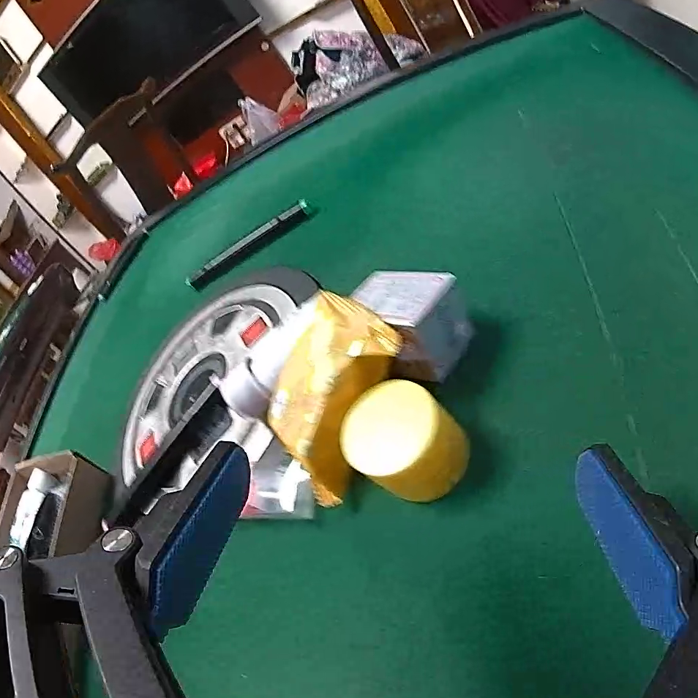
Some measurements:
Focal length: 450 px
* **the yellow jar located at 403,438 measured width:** 5.3 cm
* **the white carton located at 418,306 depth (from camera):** 18.4 cm
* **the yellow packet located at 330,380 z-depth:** 18.3 cm
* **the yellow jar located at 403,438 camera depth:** 16.0 cm
